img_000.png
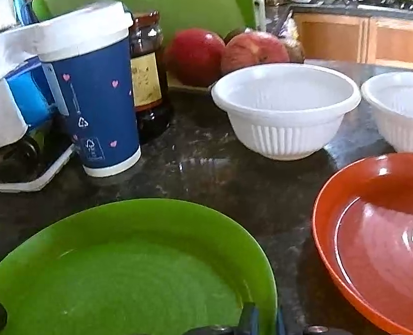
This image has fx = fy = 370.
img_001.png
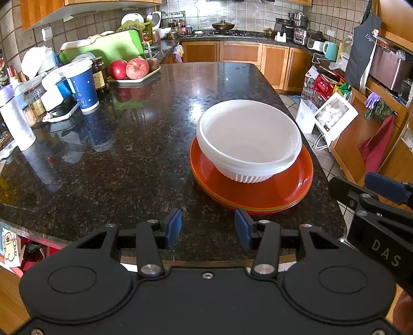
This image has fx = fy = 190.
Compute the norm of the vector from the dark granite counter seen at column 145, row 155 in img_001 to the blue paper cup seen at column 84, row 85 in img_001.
12.3 inches
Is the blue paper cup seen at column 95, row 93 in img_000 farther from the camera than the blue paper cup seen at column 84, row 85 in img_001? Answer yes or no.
No
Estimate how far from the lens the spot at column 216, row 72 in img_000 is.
17.7 inches
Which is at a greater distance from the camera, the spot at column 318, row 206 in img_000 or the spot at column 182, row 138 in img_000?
The spot at column 182, row 138 in img_000
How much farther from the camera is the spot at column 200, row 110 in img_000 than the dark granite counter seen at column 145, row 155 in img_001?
4.9 inches
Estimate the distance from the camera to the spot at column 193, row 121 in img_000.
16.8 inches
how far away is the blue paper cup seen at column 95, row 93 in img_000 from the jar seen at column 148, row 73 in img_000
3.5 inches
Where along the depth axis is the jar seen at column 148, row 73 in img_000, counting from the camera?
14.1 inches
